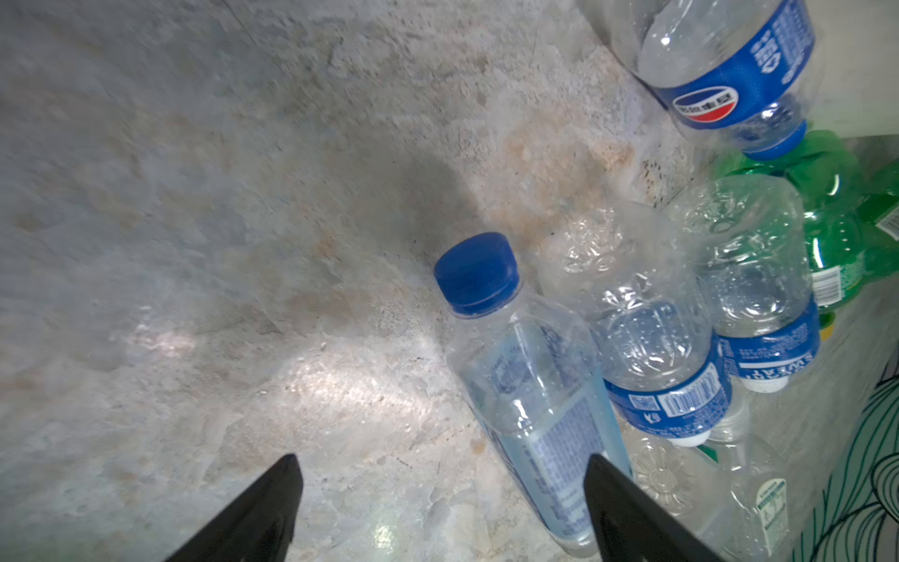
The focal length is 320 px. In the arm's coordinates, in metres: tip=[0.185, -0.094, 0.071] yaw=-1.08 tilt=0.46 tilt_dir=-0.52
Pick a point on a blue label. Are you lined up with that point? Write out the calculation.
Blue label: at (728, 94)
Where the gripper would land: (385, 370)
Gap right in the image ~ 0.158 m
Gap up in the image ~ 0.122 m
Image right, in the arm's axes = (cos(yaw), sin(yaw)) = (cos(-1.08), sin(-1.08)) = (0.471, -0.882)
Image up, in the arm's axes = (-sin(yaw), cos(yaw)) = (0.882, 0.471)
Move = gap right * image right + gap up * image up = 0.158 * (0.471, -0.882) + 0.122 * (0.882, 0.471) = (0.182, -0.082) m
Goal = tip + move = (0.185, -0.094) + (0.182, -0.082) = (0.367, -0.176) m
Length of the move = sqrt(0.182**2 + (-0.082)**2) = 0.200 m
Lined up (within 0.02 m)? 0.200 >= 0.02, so no
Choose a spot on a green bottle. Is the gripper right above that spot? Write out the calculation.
Green bottle: at (810, 165)
Where the gripper would land: (385, 370)
Gap right in the image ~ 0.253 m
Gap up in the image ~ 0.097 m
Image right, in the arm's axes = (cos(yaw), sin(yaw)) = (cos(-1.08), sin(-1.08)) = (0.471, -0.882)
Image up, in the arm's axes = (-sin(yaw), cos(yaw)) = (0.882, 0.471)
Move = gap right * image right + gap up * image up = 0.253 * (0.471, -0.882) + 0.097 * (0.882, 0.471) = (0.205, -0.177) m
Goal = tip + move = (0.185, -0.094) + (0.205, -0.177) = (0.390, -0.271) m
Length of the move = sqrt(0.205**2 + (-0.177)**2) = 0.271 m
Lined up (within 0.02 m)? 0.271 >= 0.02, so no
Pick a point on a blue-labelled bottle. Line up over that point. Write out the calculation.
Blue-labelled bottle: at (738, 217)
Where the gripper would land: (385, 370)
Gap right in the image ~ 0.196 m
Gap up in the image ~ 0.069 m
Image right, in the arm's axes = (cos(yaw), sin(yaw)) = (cos(-1.08), sin(-1.08)) = (0.471, -0.882)
Image up, in the arm's axes = (-sin(yaw), cos(yaw)) = (0.882, 0.471)
Move = gap right * image right + gap up * image up = 0.196 * (0.471, -0.882) + 0.069 * (0.882, 0.471) = (0.153, -0.140) m
Goal = tip + move = (0.185, -0.094) + (0.153, -0.140) = (0.338, -0.234) m
Length of the move = sqrt(0.153**2 + (-0.140)**2) = 0.207 m
Lined up to begin with (within 0.02 m)? 0.207 >= 0.02, so no
